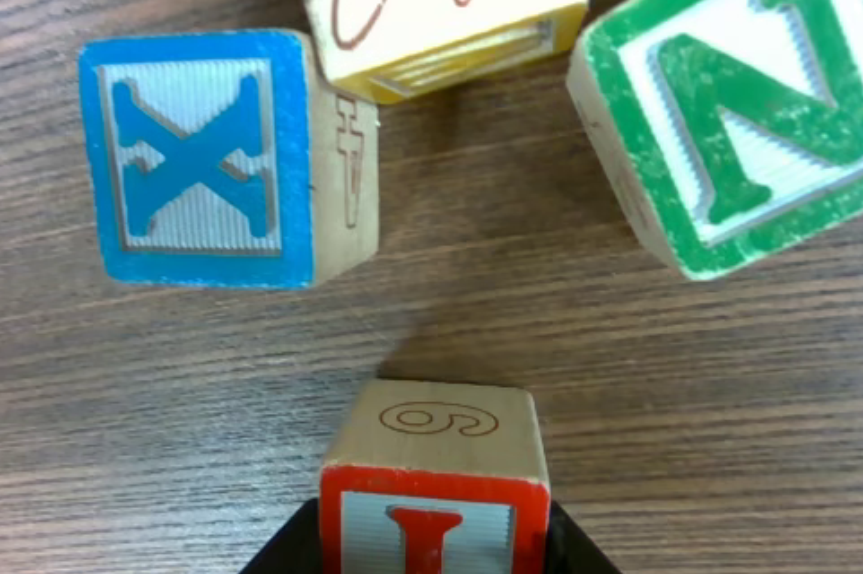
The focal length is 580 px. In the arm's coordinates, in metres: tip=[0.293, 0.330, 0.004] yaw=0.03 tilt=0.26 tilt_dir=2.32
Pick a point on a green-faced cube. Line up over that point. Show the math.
Green-faced cube: at (774, 106)
Where the gripper would land: (430, 527)
Offset right in the picture ~ 0.038 m
Offset up in the picture ~ 0.063 m
Picture right, in the arm's axes = (cos(yaw), sin(yaw)) = (cos(0.03), sin(0.03)) = (1.000, 0.030)
Picture up, in the arm's axes = (-sin(yaw), cos(yaw)) = (-0.030, 1.000)
Move = offset right * picture right + offset up * picture up = 0.038 * (1.000, 0.030) + 0.063 * (-0.030, 1.000) = (0.036, 0.064) m
Goal = tip + move = (0.293, 0.330) + (0.036, 0.064) = (0.329, 0.394) m
Length of the move = sqrt(0.036**2 + 0.064**2) = 0.073 m
Lined up before the move (within 0.02 m)? 0.073 >= 0.02, so no
